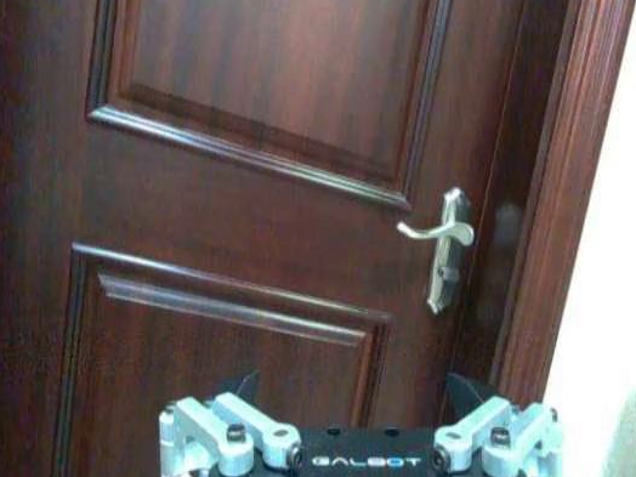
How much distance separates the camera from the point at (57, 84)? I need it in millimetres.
504

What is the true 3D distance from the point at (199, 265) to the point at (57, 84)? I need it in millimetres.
237

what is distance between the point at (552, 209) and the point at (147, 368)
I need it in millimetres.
571

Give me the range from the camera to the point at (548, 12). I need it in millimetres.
534

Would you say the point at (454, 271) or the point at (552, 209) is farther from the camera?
point at (454, 271)

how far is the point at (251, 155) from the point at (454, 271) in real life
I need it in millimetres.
326

